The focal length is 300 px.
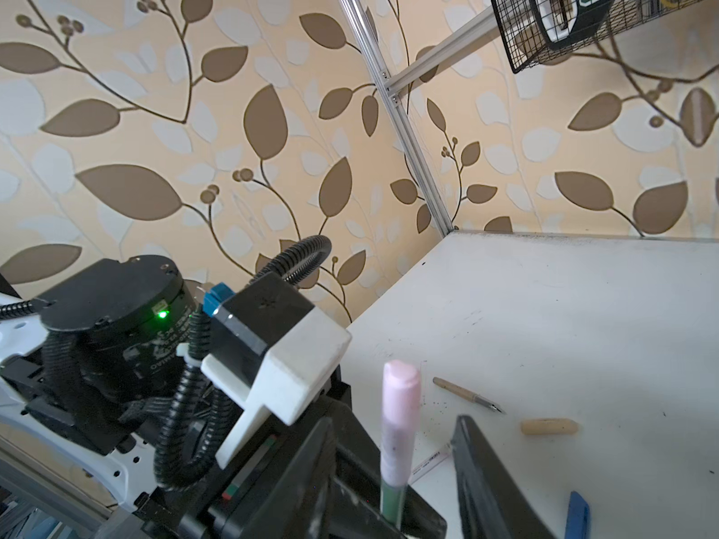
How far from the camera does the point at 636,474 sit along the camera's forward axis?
26.1cm

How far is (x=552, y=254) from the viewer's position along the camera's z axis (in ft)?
1.858

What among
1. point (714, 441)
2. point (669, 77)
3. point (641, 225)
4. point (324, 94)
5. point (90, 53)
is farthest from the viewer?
point (324, 94)

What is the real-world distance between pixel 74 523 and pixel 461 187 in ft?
3.419

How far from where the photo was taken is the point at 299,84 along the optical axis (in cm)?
73.2

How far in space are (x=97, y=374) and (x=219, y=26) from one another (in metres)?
0.731

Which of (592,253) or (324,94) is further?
(324,94)

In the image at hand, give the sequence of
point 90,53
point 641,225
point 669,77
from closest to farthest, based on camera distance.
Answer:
point 669,77, point 641,225, point 90,53

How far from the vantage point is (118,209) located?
629 mm

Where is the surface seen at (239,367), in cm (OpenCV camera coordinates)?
(-4.5, 3.5, 12.4)

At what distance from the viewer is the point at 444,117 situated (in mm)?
718

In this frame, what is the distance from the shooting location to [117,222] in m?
0.631

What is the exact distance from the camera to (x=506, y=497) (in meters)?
0.058

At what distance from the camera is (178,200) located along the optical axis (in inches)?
26.15

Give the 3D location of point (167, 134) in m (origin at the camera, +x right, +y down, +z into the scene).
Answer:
(-0.374, -0.252, 0.643)

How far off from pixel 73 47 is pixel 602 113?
0.901 m

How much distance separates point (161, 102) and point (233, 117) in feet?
0.408

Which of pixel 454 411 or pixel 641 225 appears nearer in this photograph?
pixel 454 411

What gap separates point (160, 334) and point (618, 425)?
0.420 meters

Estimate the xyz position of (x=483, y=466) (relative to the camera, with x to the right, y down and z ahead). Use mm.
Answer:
(29, 42, 66)

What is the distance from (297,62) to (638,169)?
28.84 inches

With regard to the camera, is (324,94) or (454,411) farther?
(324,94)

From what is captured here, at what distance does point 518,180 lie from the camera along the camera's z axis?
641 millimetres
